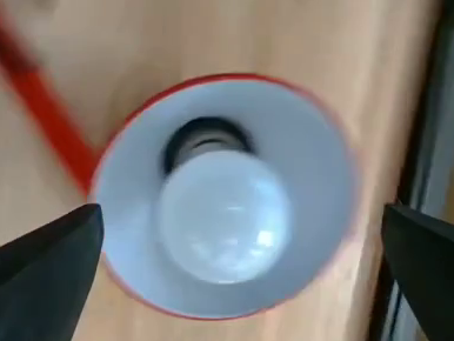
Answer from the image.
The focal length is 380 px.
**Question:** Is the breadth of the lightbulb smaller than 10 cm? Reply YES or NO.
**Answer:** YES

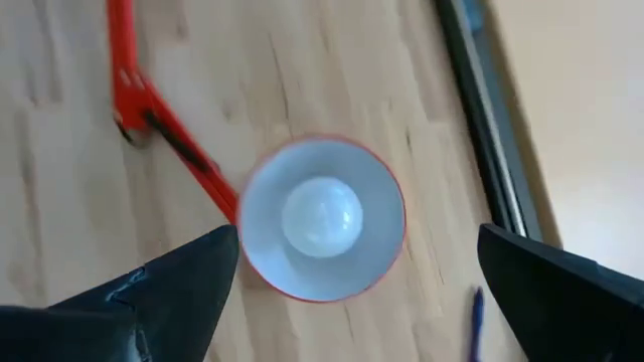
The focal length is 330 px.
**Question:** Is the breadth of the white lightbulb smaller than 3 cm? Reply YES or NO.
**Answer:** NO

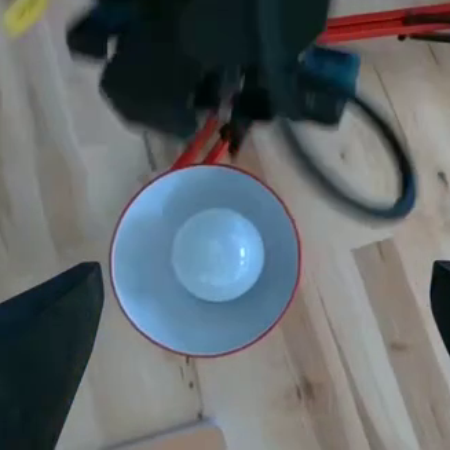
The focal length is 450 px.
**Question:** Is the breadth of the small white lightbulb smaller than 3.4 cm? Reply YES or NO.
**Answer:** NO

